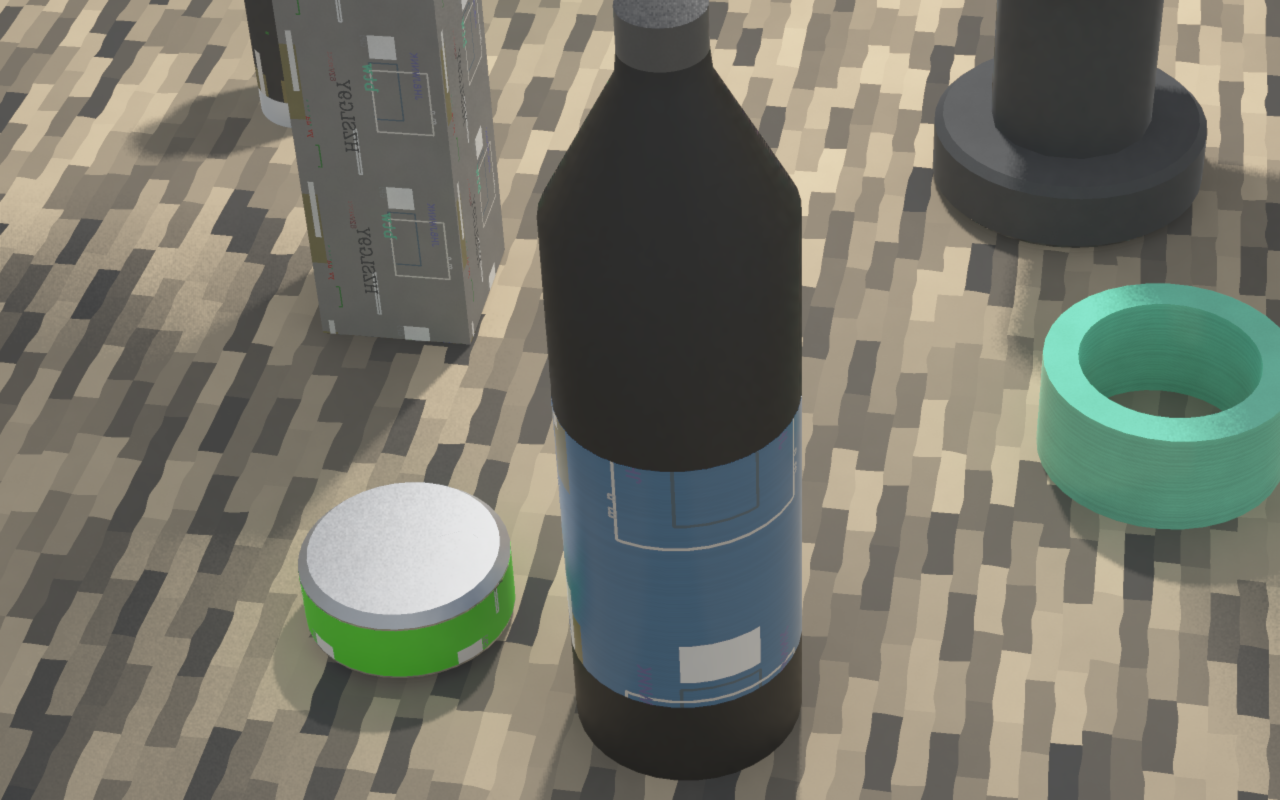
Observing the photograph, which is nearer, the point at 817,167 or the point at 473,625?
the point at 473,625

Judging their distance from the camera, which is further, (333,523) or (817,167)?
(817,167)

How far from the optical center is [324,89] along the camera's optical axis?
3.560ft

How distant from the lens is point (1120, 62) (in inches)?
45.93

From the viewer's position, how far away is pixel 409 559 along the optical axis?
1.003 m

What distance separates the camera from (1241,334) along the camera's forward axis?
107.4cm

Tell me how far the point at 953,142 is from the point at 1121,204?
8.6cm

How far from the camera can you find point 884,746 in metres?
0.964

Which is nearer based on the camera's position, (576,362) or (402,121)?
(576,362)

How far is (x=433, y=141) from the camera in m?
1.093

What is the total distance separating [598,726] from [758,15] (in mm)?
537

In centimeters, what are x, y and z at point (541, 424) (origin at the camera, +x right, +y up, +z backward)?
(-4.3, -1.1, -111.8)

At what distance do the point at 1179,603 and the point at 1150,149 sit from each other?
0.896 ft

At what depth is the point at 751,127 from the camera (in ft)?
2.691

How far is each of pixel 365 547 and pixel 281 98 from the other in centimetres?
36.6

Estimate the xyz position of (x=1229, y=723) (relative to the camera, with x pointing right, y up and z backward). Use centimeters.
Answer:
(22.5, -12.3, -96.6)

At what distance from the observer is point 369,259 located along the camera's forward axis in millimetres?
1141

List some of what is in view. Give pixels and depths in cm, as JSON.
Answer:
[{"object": "can", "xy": [407, 580], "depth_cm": 99.4}, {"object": "bottle", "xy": [677, 408], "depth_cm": 83.8}]
